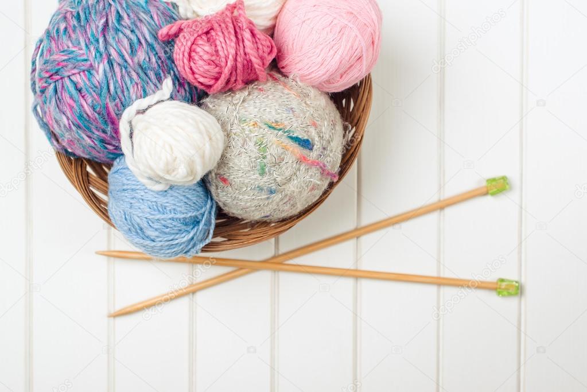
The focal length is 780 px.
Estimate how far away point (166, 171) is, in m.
0.390
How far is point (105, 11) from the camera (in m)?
0.410
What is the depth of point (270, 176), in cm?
41.0
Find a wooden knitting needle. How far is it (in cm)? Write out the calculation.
Position in the image: (347, 272)
Opposite edges: (100, 252), (517, 287)
Span in the image = sqrt((517 - 100)**2 + (287 - 252)**2) = 418 px
Actual span ~ 26.5 cm
Depth = focal length * actual span / span in the image = 780 * 26.5 / 418 = 49.4 cm
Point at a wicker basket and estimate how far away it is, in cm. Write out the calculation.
Position in the image: (233, 226)
Opposite edges: (94, 209), (360, 146)
Span in the image = sqrt((360 - 94)**2 + (209 - 146)**2) = 273 px
Actual span ~ 15.8 cm
Depth = focal length * actual span / span in the image = 780 * 15.8 / 273 = 45.1 cm
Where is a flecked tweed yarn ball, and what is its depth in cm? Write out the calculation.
Position in the image: (274, 148)
Opposite edges: (245, 218), (302, 84)
Span in the image = sqrt((302 - 245)**2 + (218 - 84)**2) = 146 px
Actual span ~ 7.7 cm
Depth = focal length * actual span / span in the image = 780 * 7.7 / 146 = 41.1 cm
